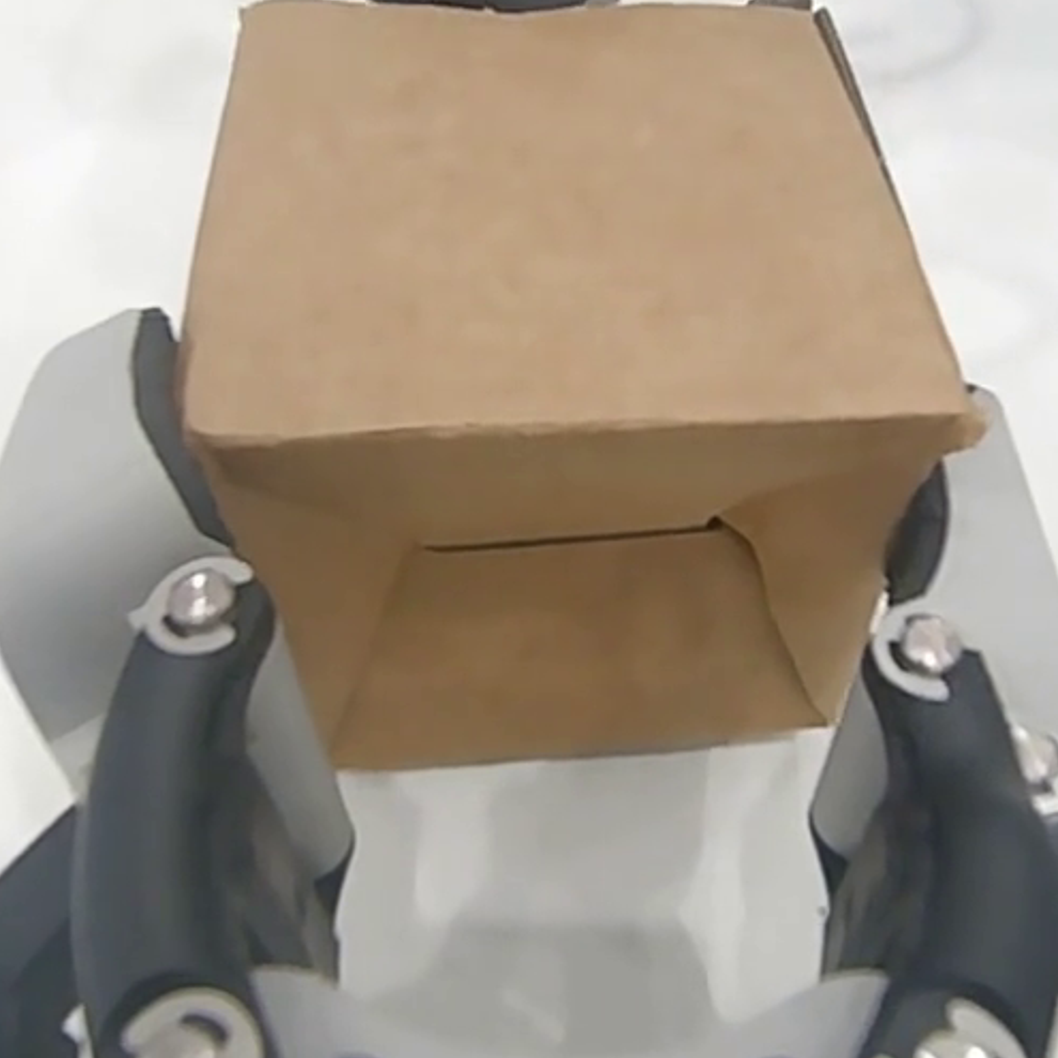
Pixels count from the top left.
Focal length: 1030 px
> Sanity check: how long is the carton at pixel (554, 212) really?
10.5 centimeters.
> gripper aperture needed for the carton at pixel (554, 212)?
7.5 centimeters.
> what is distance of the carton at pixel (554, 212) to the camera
11.1 centimeters.
